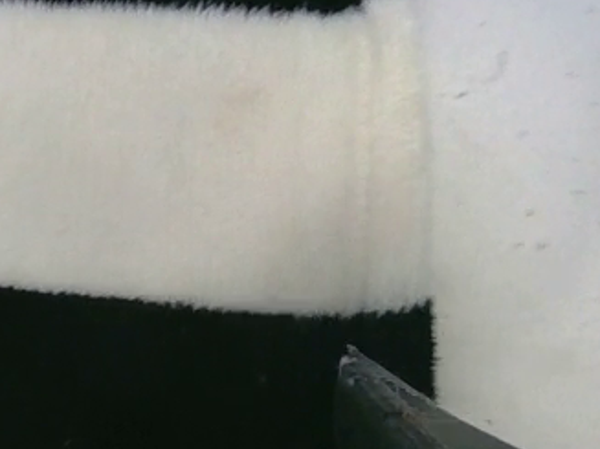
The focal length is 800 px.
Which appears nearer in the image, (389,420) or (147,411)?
(389,420)

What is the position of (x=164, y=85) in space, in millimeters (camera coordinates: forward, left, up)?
(178, 31, 31)

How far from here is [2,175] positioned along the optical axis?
0.17m

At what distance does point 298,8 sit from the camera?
18.9 centimetres

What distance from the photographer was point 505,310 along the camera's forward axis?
178 mm

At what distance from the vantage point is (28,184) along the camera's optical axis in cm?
16.7

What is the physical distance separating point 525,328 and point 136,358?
83 millimetres

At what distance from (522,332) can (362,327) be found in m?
0.03

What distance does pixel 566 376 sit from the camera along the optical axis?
0.576 feet

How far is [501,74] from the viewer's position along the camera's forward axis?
19.4 cm

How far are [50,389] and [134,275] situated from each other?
30mm

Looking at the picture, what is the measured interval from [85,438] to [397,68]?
0.350 feet

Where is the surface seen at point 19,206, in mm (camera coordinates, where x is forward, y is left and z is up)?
(166, 61, 4)

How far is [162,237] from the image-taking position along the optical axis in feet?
0.56

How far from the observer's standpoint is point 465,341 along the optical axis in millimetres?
175

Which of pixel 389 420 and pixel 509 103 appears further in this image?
pixel 509 103

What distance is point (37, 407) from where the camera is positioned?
0.523ft

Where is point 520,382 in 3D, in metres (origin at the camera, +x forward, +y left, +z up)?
(0.174, -0.045, -0.033)

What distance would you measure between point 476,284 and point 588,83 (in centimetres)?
5.9

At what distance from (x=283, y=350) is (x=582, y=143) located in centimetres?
8.4
